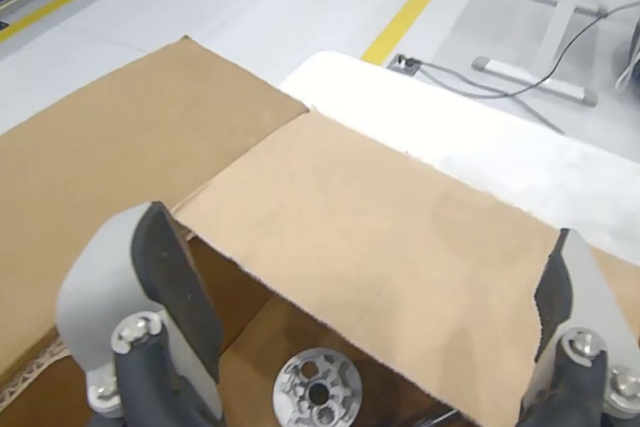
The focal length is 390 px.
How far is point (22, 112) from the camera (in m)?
1.39
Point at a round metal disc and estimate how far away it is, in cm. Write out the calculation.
Position in the image: (317, 393)
Edges: (273, 395), (361, 395)
Apparent size = 361 - 273 = 88 px
Actual size ≈ 6.8 cm
Distance = focal length * actual size / apparent size = 390 * 6.8 / 88 = 30.1 cm
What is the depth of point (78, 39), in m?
1.68
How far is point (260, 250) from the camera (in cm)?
20.8
